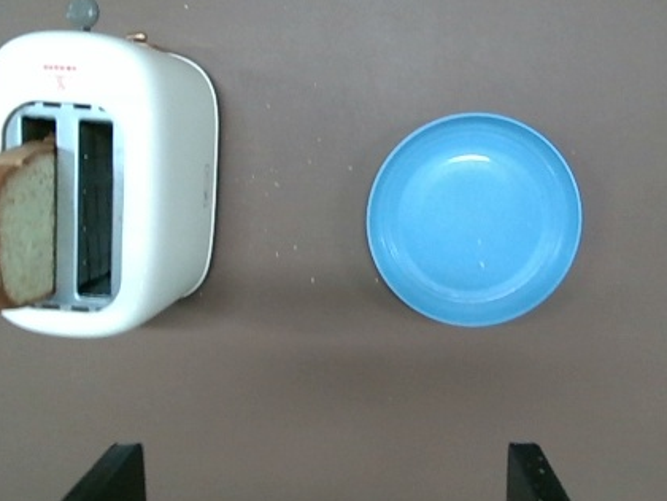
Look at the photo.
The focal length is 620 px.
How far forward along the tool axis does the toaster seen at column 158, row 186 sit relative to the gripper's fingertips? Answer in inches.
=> The toaster seen at column 158, row 186: 11.4 inches.
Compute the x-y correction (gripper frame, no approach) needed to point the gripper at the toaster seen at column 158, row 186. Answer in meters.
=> It's 0.142 meters to the left and 0.063 meters up in the gripper's frame.
